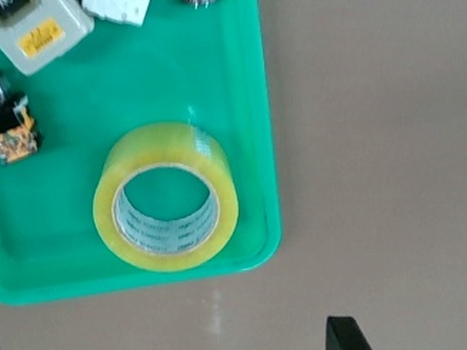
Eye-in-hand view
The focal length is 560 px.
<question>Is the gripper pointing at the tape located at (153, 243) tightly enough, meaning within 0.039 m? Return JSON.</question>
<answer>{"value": false}</answer>
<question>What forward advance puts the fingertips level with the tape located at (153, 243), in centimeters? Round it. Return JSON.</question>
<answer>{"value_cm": 28}</answer>
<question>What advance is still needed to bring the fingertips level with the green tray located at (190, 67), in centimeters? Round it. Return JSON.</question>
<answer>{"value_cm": 28}</answer>
